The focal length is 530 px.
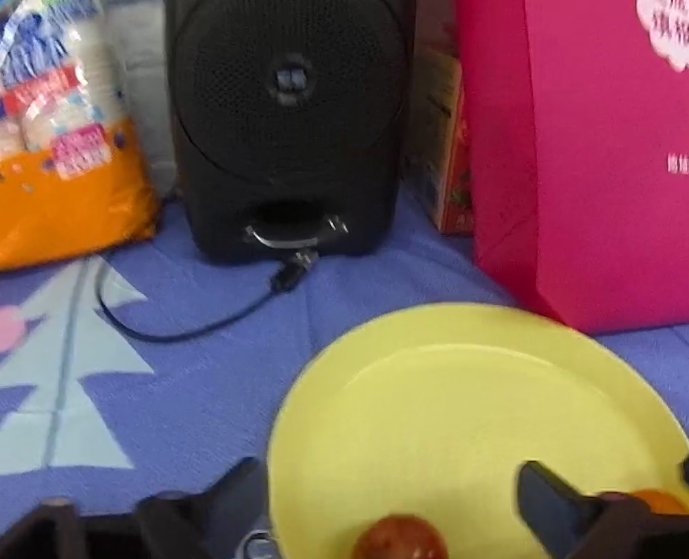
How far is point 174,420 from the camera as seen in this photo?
0.721 feet

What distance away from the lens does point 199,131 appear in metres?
0.256

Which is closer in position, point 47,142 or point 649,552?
point 649,552

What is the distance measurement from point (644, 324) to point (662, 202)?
75 millimetres

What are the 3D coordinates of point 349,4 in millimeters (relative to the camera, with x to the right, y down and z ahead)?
(0, -135, 232)

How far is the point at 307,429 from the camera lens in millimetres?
202

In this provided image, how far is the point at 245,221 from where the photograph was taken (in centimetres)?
29.5

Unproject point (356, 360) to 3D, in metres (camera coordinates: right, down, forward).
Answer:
(0.005, 0.036, 0.232)

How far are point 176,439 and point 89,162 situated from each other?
0.174 m

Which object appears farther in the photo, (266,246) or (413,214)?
(413,214)

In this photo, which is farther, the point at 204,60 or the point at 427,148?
the point at 427,148

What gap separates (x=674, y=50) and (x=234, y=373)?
0.290 meters

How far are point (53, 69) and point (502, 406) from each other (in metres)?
0.305

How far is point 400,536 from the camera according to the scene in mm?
155

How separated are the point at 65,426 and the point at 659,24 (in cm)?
36.0

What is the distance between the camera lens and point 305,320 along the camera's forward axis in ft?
0.890

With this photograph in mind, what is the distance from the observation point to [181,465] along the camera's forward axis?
20.1 centimetres

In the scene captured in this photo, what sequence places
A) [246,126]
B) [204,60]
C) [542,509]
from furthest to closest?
[246,126]
[204,60]
[542,509]

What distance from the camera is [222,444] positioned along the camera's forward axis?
0.693ft

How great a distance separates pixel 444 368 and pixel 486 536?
8.7 centimetres

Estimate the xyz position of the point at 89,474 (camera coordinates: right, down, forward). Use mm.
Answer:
(-110, 78, 193)

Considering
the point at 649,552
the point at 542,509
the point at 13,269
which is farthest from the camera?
the point at 13,269

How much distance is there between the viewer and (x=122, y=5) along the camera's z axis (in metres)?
0.308
